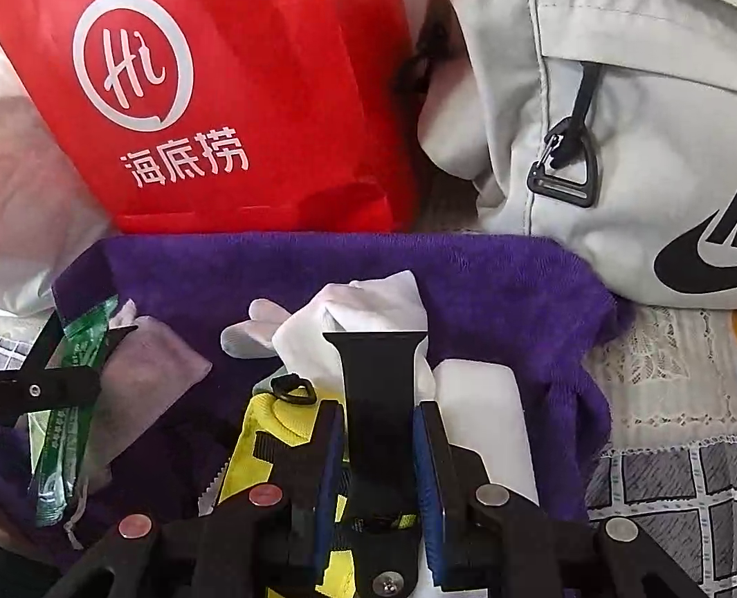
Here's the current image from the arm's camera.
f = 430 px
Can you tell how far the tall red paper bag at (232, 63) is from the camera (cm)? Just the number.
16.6

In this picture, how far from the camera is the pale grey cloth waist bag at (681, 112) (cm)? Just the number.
12.3

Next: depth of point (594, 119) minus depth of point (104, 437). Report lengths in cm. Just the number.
-4.1

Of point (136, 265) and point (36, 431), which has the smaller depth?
point (36, 431)

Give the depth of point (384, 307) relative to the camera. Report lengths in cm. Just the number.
17.7

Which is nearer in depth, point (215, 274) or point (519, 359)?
point (519, 359)

